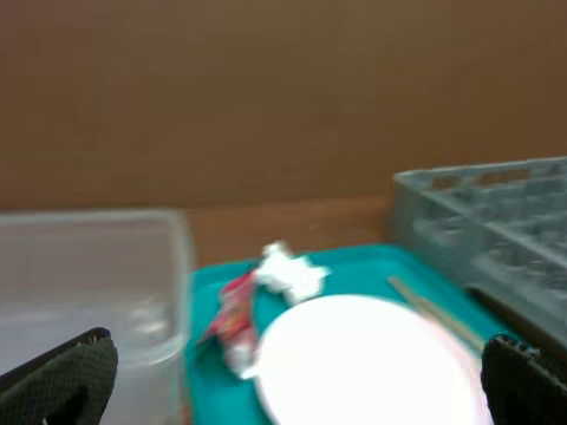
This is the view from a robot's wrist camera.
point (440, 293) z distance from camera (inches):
17.5
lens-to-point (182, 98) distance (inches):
21.9
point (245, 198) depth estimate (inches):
25.7
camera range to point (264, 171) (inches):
25.4
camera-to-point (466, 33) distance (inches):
25.7
